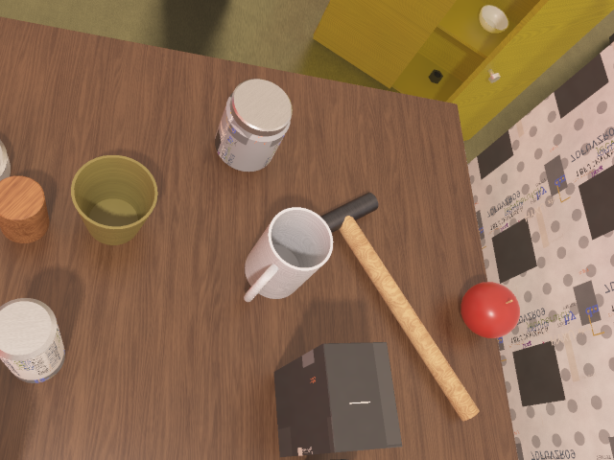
est. distance the box at <337, 401> to the cylinder at <20, 209> (cm) ... 36.5
Euclidean distance the cup at <113, 197> to the point at <268, 276> (cm) ... 21.9
the point at <28, 270> ↔ the point at <59, 351> distance (cm) ... 12.9
camera-to-cylinder at <20, 209> distance (cm) ... 54.6
camera depth of the cup at <113, 197> (cm) ... 64.7
the box at <337, 401>-the point at <136, 195> closer to camera ... box at <337, 401>
lens-to-point at <233, 74> distance (cm) ... 78.4
closer to camera (the point at <124, 67> vs the point at <268, 276>) ... point at <268, 276>
